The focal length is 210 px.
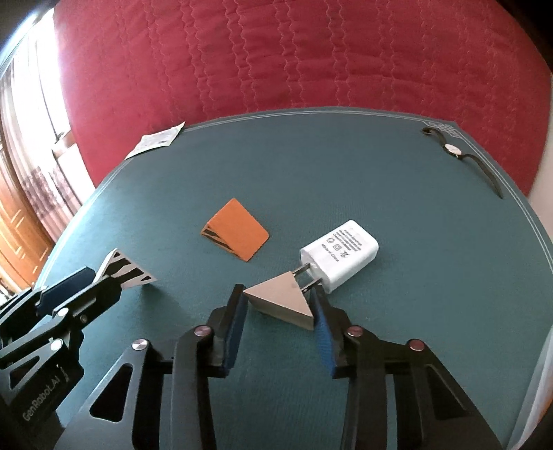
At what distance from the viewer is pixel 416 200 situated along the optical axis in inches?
6.77

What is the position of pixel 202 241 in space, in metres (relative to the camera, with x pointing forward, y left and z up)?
(0.175, 0.064, -0.006)

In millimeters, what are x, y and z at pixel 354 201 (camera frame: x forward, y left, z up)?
(181, -69, 30)

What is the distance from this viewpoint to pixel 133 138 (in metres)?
0.469

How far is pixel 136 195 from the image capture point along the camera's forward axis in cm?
25.6

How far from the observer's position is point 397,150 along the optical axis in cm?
23.5

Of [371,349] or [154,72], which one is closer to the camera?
[371,349]

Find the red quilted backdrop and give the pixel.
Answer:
(311, 52)

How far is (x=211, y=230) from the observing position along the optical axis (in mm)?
151

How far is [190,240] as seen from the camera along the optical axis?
178mm

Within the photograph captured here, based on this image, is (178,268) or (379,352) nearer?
(379,352)

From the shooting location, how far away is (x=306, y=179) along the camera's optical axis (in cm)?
21.2

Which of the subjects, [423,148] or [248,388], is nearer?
[248,388]

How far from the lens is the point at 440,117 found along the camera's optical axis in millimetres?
321

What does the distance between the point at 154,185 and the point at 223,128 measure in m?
0.179

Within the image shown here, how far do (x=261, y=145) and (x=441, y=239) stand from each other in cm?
24.9

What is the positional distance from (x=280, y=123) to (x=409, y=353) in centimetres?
36.0

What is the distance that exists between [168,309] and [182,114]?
47.4 cm
